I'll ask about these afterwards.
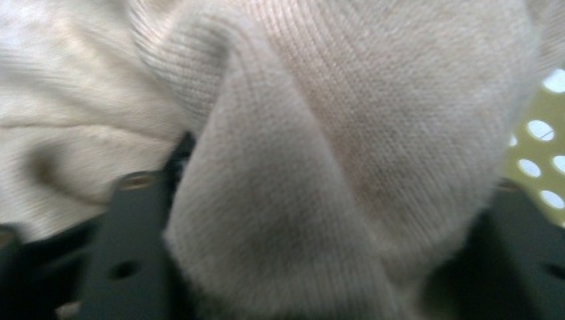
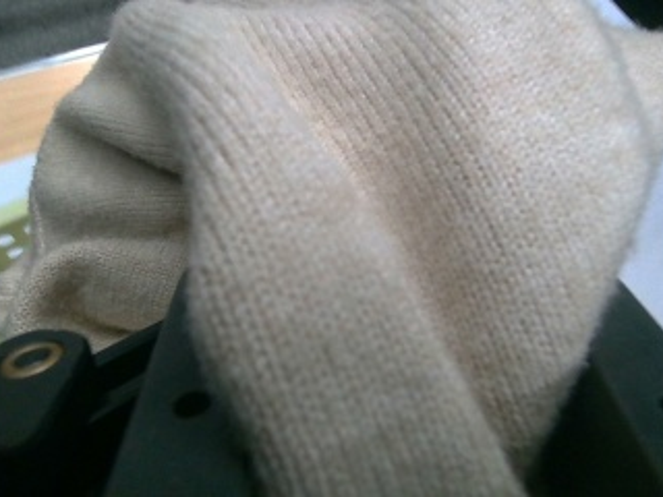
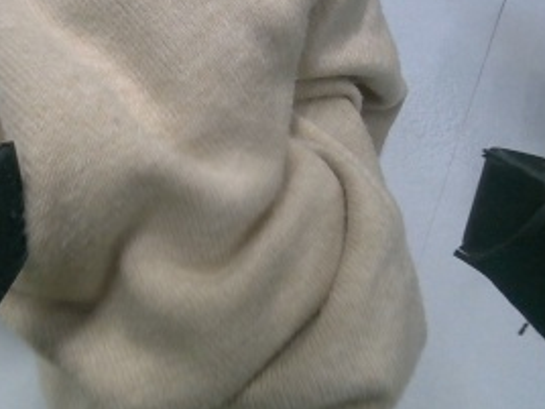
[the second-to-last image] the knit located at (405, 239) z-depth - 6.6 cm
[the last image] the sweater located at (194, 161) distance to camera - 10.8 cm
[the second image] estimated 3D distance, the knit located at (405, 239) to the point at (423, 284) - 0.7 cm
